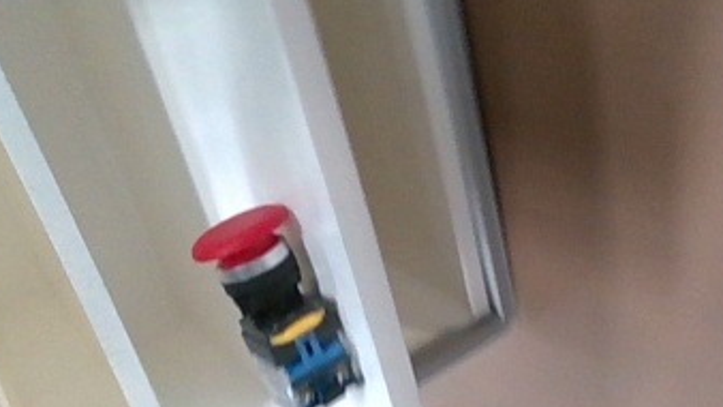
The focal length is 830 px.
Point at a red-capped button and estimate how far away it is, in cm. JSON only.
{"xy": [247, 234], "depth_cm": 30.5}
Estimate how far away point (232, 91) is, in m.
0.307
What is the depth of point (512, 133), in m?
0.433
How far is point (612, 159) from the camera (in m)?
0.376
